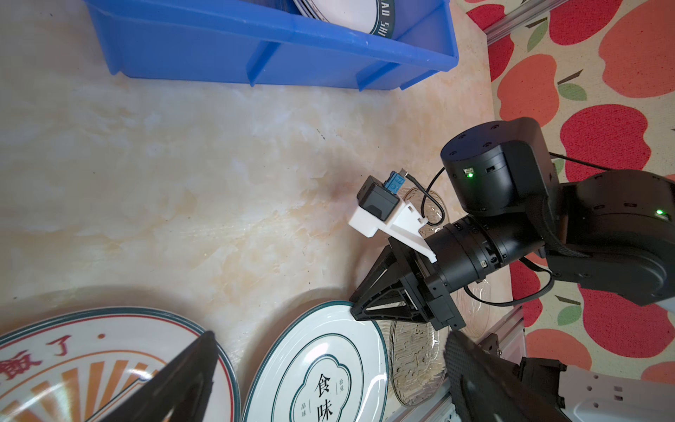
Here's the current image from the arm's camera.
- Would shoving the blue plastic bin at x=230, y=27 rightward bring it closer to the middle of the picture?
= yes
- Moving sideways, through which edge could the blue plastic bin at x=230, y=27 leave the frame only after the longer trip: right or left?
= right
